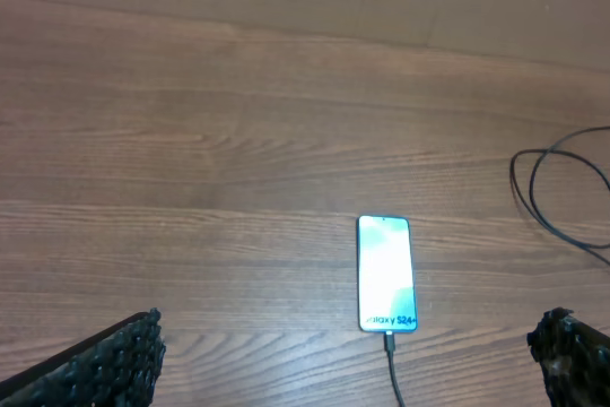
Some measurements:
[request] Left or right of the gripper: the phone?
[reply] Going by the photo, right.
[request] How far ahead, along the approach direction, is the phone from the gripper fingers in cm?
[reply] About 30.8 cm.
